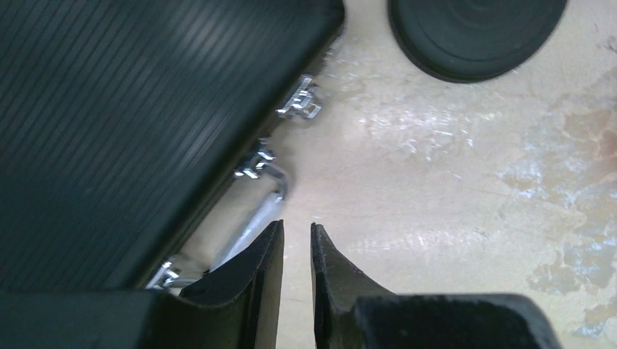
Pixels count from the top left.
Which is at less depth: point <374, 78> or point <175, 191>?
I'd say point <175, 191>.
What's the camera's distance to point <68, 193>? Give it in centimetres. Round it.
17 cm.
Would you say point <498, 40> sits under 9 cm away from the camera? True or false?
false
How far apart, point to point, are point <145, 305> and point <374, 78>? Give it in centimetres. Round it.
That's roughly 21 cm.
